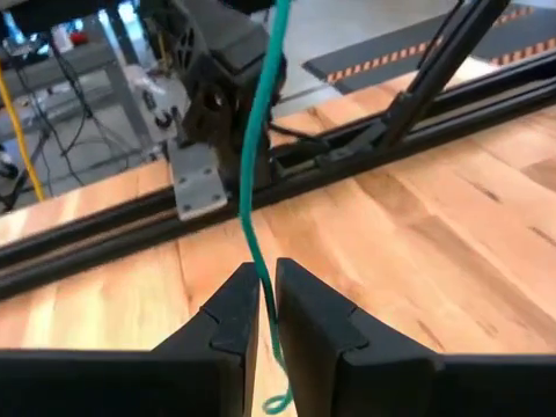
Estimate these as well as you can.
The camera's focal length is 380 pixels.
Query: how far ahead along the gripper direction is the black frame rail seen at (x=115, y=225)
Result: Roughly 11.4 inches
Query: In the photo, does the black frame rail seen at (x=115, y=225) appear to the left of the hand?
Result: Yes
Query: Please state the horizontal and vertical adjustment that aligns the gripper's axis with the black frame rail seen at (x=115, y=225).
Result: Left 5.7 inches, then down 3.9 inches
